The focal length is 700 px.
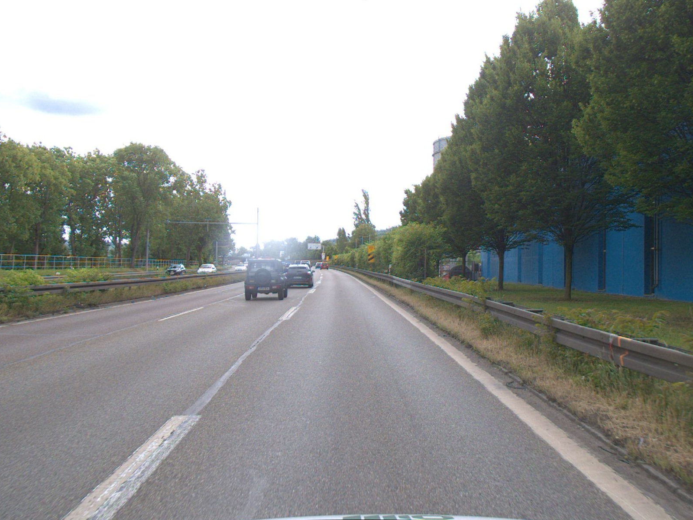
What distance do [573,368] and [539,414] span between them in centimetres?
179

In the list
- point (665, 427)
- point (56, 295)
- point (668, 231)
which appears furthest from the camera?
point (668, 231)

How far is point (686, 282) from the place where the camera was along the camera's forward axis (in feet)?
103

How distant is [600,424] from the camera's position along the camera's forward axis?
635cm

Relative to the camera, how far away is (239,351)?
1213 centimetres

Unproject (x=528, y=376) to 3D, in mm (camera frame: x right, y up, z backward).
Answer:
(2250, -1368, -8605)

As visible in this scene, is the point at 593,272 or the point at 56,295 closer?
the point at 56,295

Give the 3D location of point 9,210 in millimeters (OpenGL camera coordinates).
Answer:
(-30838, 4342, -64734)

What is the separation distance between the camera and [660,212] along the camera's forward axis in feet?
66.4

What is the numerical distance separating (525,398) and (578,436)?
5.45ft

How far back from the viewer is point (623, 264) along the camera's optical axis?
126 feet

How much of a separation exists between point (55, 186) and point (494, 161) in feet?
168

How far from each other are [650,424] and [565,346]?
343cm

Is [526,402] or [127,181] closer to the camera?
[526,402]

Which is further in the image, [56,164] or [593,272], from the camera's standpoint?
[56,164]

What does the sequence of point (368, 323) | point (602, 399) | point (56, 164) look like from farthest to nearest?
1. point (56, 164)
2. point (368, 323)
3. point (602, 399)

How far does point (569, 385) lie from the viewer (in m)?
7.93

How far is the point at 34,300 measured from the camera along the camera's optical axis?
20532 mm

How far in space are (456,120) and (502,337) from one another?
33.4m

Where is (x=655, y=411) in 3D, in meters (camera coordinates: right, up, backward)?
(2.77, -1.30, -6.23)

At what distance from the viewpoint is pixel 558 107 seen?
27785mm

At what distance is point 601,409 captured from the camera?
6637 mm

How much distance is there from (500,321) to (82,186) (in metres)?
70.6
